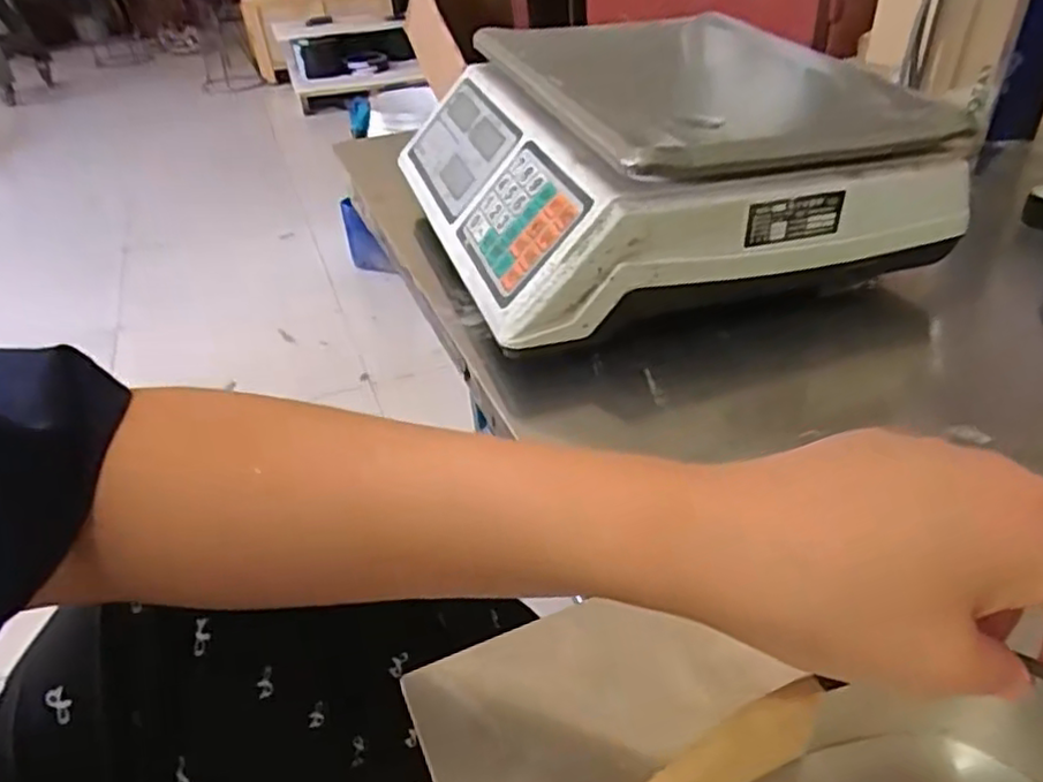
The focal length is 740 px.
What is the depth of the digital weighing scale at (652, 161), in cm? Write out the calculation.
Edge pixels: (431, 230), (967, 113)
Physical span: about 39.9 cm
Span in pixels = sqrt((967 - 431)^2 + (230 - 113)^2) = 549 px
Depth = focal length * physical span / span in pixels = 740 * 39.9 / 549 = 53.8 cm
